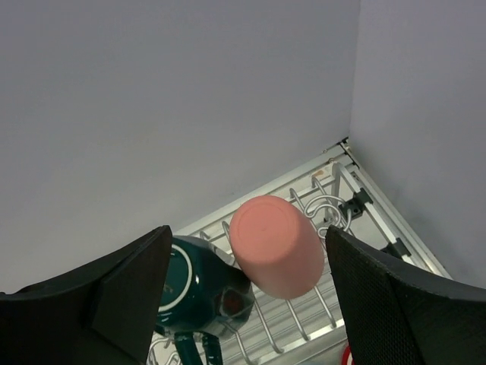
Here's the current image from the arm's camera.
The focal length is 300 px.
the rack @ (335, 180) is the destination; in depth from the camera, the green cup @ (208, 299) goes farther
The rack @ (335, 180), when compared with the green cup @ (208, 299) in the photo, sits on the right.
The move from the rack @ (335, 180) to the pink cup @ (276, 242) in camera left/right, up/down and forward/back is 0.088 m to the left, 0.047 m down and 0.161 m back.
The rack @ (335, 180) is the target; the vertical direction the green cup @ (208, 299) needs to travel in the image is up.
